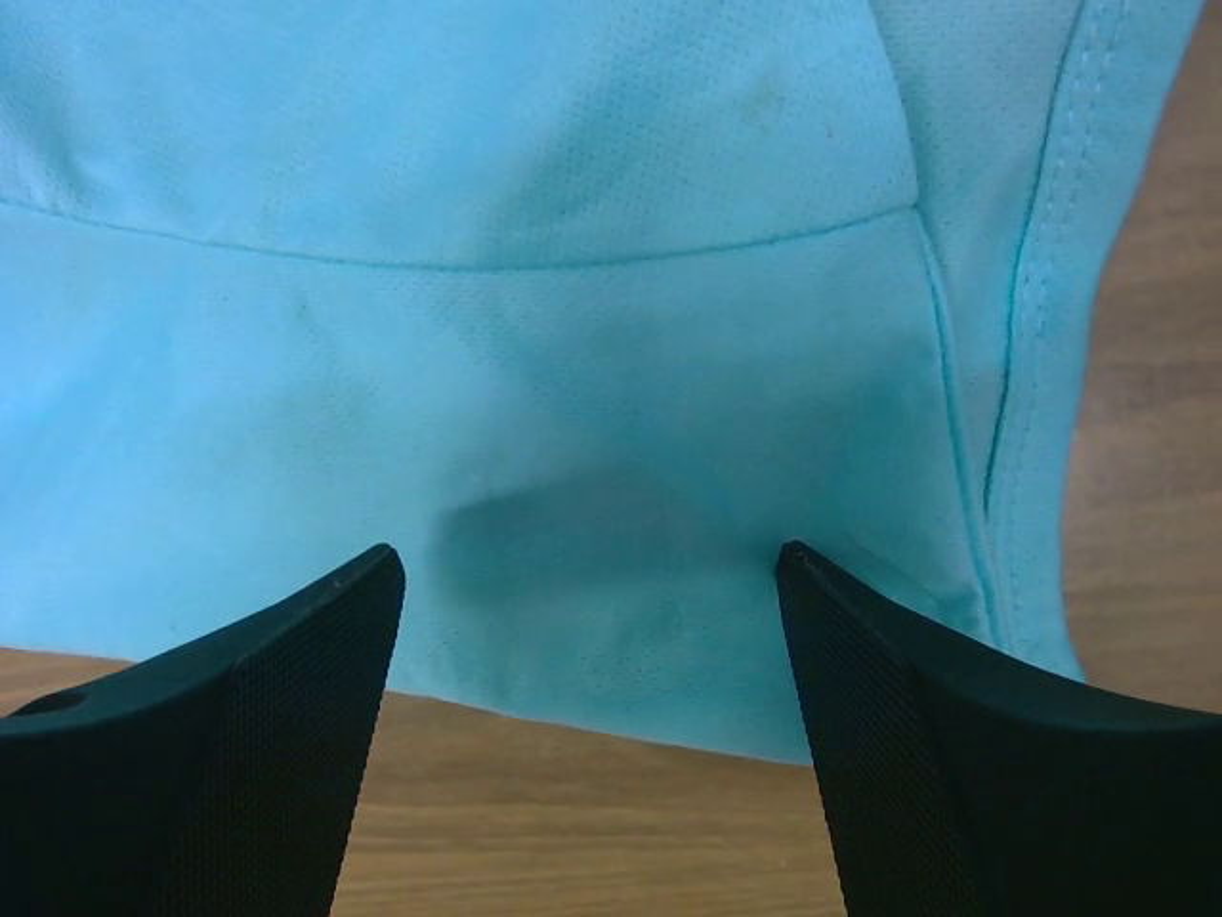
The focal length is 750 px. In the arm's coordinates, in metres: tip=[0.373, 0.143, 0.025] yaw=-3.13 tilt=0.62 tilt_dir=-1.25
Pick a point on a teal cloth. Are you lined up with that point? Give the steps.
Teal cloth: at (583, 304)
Spot straight below the gripper: (595, 545)
Offset right in the image ~ 0.000 m
Offset up in the image ~ 0.049 m
Image right, in the arm's axes = (cos(yaw), sin(yaw)) = (cos(-3.13), sin(-3.13)) = (-1.000, -0.012)
Image up, in the arm's axes = (-sin(yaw), cos(yaw)) = (0.012, -1.000)
Move = offset right * image right + offset up * image up = 0.000 * (-1.000, -0.012) + 0.049 * (0.012, -1.000) = (0.001, -0.049) m
Goal = tip + move = (0.373, 0.143) + (0.001, -0.049) = (0.374, 0.094) m
Length of the move = sqrt(0.001**2 + (-0.049)**2) = 0.049 m
Lined up (within 0.02 m)? 0.049 >= 0.02, so no
